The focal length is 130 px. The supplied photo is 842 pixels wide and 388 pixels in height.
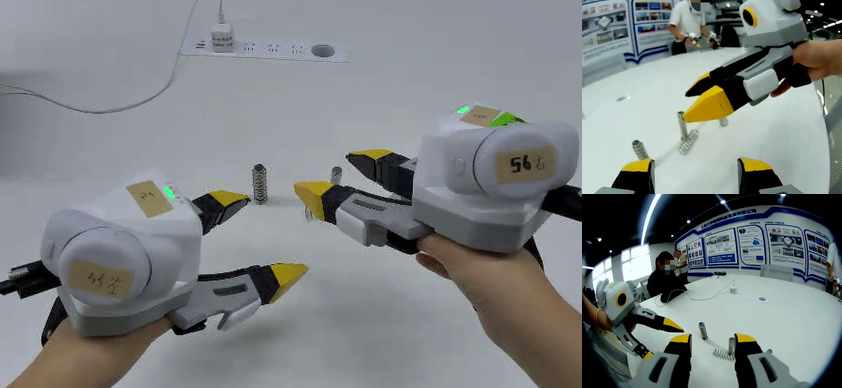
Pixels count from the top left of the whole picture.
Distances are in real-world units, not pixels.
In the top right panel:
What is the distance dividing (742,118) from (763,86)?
181mm

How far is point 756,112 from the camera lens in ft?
0.99

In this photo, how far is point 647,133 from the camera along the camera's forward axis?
241 mm

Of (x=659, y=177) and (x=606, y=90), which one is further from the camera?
(x=606, y=90)

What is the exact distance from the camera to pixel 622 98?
40.1 centimetres

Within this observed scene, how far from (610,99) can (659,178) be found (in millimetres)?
409

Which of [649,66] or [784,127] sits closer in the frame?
[784,127]

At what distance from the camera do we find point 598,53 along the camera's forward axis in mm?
1333

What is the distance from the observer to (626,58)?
1781mm

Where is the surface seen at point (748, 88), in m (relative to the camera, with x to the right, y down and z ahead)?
(0.032, -0.008, 0.113)

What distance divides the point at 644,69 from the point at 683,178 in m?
0.85

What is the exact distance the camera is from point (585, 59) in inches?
45.99

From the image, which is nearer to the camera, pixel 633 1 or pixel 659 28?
pixel 633 1

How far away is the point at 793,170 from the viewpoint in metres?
0.15

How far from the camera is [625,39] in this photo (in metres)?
1.67

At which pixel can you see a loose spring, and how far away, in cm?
(687, 143), 21.6 cm

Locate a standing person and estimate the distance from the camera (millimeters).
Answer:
(687, 20), 1318 millimeters

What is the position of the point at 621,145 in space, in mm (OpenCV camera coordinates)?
(-173, 98, 199)

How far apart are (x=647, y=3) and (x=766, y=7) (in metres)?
2.60

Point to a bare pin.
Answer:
[683, 123]
